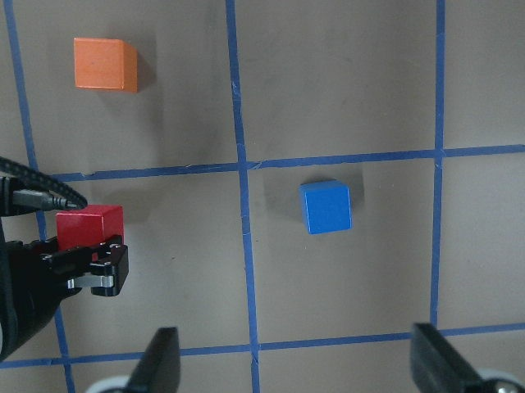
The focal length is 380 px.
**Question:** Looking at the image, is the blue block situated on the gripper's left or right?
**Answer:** right

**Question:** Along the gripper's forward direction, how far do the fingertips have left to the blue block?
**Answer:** about 258 millimeters

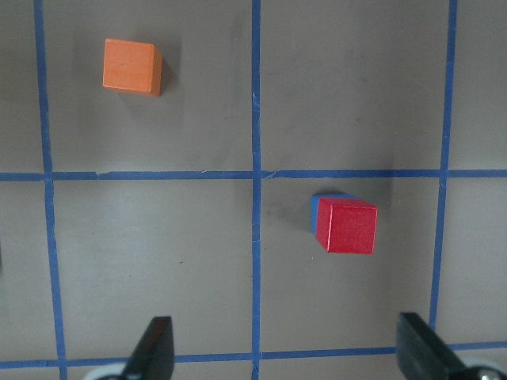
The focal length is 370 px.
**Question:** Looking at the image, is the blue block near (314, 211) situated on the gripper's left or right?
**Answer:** right

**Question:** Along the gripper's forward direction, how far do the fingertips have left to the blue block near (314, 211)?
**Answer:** about 279 millimeters

